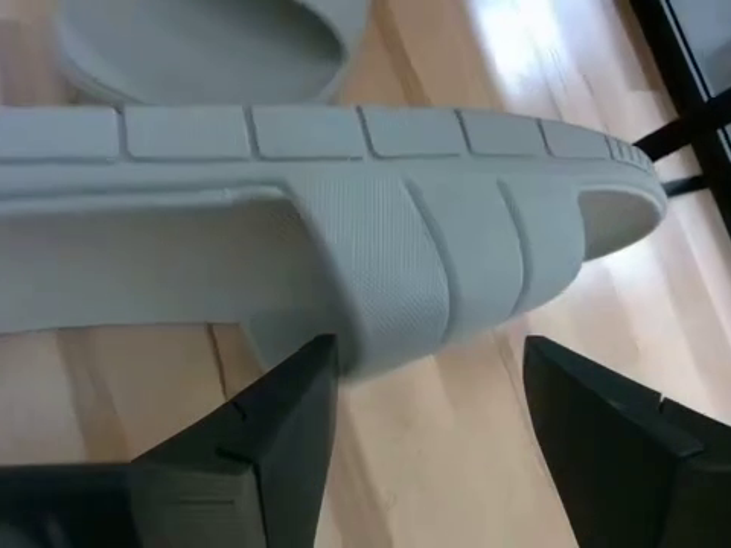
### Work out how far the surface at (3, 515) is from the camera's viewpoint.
3.7 cm

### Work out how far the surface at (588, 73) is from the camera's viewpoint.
32.3 cm

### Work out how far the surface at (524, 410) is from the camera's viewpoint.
23.7 cm

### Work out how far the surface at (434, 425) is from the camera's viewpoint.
21.7 cm

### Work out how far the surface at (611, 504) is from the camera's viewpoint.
7.3 cm

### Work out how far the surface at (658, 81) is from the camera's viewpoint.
35.8 cm

